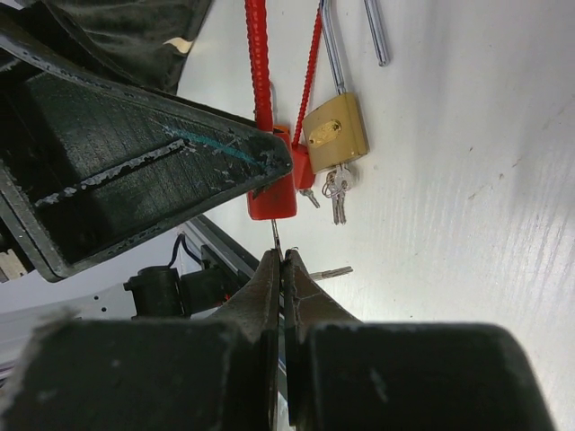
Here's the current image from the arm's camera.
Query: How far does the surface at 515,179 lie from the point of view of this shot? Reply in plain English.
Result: From where the picture was taken, the surface at 515,179 is about 6.5 inches away.
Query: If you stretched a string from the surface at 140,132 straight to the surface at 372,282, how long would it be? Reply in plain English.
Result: The vector from the surface at 140,132 to the surface at 372,282 has a length of 8.1 inches.
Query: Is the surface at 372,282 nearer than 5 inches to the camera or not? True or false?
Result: false
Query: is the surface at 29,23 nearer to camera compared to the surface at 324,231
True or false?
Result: true
